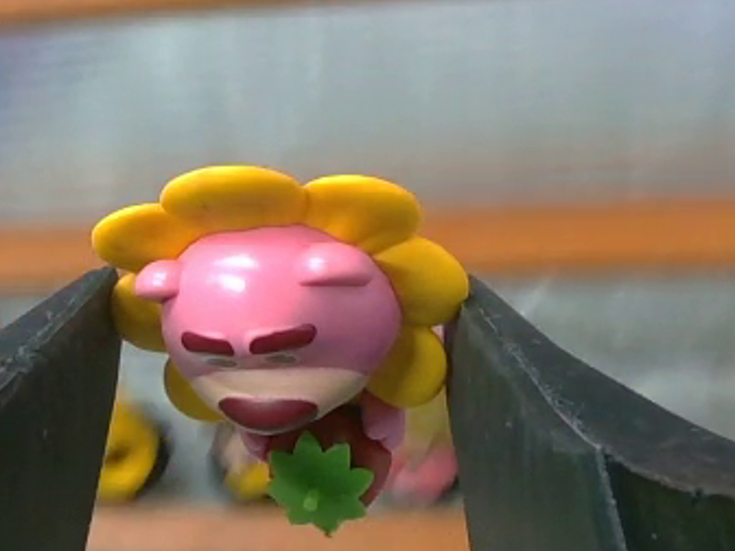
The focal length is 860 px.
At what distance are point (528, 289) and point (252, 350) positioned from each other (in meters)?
0.311

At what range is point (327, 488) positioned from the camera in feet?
0.459

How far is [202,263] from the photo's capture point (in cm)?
12.1

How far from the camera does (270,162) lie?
476 mm

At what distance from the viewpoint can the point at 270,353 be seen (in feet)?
0.379

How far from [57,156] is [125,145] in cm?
4.1

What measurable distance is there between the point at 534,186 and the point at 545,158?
0.020m

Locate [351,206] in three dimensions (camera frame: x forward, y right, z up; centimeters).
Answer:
(12.4, -0.3, 1.0)

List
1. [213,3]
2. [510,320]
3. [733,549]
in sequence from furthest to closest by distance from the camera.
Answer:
[213,3] → [510,320] → [733,549]

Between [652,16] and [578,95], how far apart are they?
7.9 centimetres

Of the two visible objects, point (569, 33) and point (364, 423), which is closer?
point (364, 423)

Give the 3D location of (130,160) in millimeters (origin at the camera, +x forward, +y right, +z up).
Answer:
(488, -138, 67)

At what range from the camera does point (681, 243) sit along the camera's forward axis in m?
0.233

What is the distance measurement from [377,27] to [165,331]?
0.439 meters

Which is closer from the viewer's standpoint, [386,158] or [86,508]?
[86,508]

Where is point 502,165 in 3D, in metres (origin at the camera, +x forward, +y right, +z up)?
(0.457, 0.071, 0.059)

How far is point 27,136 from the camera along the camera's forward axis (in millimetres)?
509

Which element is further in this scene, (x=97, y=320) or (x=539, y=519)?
(x=97, y=320)

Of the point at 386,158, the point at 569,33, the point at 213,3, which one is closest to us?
the point at 213,3

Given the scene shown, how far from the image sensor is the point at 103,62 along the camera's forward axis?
0.539m

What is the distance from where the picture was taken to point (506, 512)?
0.101 meters

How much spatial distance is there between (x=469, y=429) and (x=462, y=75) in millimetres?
400

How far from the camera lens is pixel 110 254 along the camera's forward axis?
126 mm
